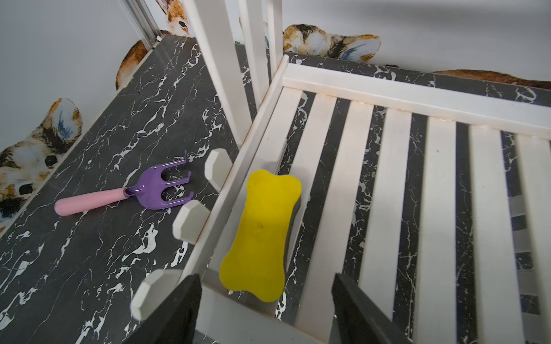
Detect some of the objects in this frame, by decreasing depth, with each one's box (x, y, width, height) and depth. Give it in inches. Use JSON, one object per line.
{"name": "purple hand fork", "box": [54, 151, 140, 65], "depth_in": 12.0}
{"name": "white wooden rack", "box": [179, 0, 372, 344], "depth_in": 6.2}
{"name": "yellow bone-shaped sponge", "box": [220, 170, 81, 132], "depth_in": 4.6}

